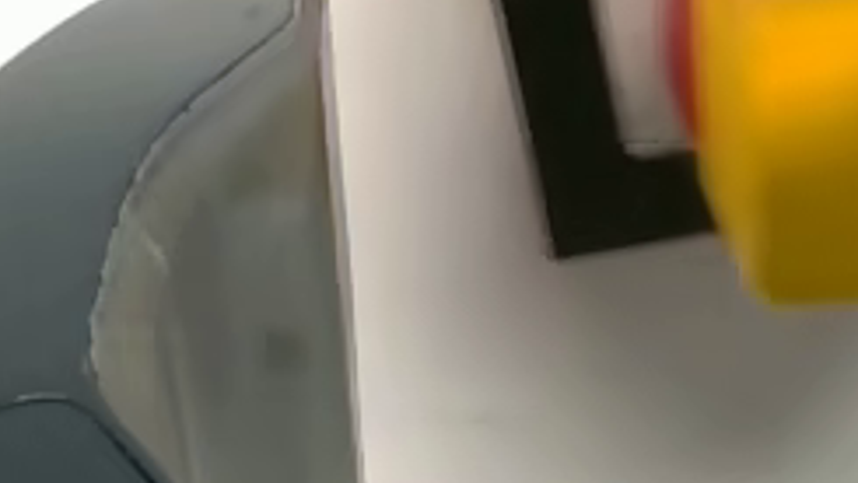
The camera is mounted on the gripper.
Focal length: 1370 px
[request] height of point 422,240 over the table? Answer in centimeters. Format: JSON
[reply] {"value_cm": 0.0}
